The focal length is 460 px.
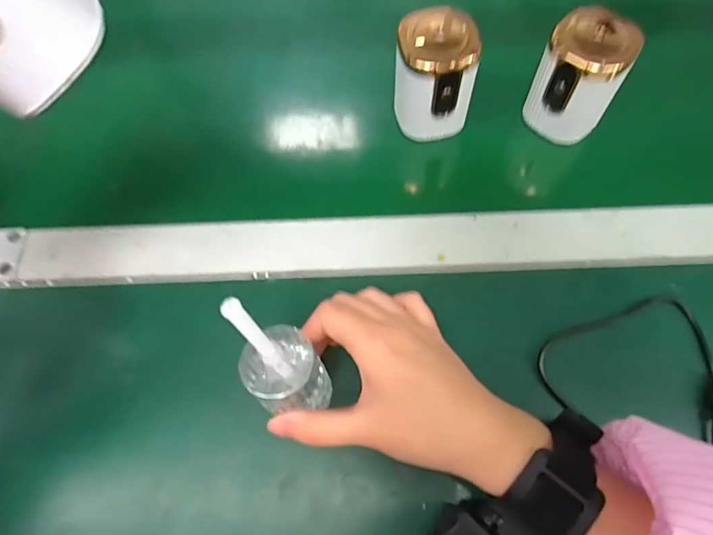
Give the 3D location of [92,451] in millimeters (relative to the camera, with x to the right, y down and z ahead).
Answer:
(-166, 116, 290)

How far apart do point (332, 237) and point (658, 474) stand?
229 mm

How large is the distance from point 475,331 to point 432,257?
0.058 metres

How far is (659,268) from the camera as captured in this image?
1.009ft

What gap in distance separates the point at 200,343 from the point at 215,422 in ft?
0.180

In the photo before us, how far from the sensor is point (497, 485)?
21.1cm

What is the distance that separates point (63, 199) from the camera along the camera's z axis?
0.409 meters

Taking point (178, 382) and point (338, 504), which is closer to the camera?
point (338, 504)

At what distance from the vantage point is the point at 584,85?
0.307 metres

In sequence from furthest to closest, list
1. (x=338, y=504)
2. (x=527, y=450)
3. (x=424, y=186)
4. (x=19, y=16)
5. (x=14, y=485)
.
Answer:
1. (x=424, y=186)
2. (x=14, y=485)
3. (x=338, y=504)
4. (x=527, y=450)
5. (x=19, y=16)

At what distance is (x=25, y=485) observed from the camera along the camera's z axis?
0.284 meters

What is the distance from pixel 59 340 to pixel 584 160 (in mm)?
648

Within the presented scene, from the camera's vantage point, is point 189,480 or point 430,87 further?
point 430,87

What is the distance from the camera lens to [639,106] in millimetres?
586

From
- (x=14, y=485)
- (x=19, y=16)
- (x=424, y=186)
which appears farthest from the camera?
(x=424, y=186)

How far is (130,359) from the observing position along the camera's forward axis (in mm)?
311

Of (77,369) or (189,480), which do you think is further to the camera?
(77,369)

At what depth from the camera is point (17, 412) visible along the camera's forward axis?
29.7 centimetres

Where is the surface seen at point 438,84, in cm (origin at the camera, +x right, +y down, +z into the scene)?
(5.6, -12.5, 31.4)

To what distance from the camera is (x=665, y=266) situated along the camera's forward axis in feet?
1.007

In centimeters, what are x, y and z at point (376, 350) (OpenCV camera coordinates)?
(1.1, 4.3, 23.7)

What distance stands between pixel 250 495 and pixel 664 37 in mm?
671

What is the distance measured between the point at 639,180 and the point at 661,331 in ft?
1.262
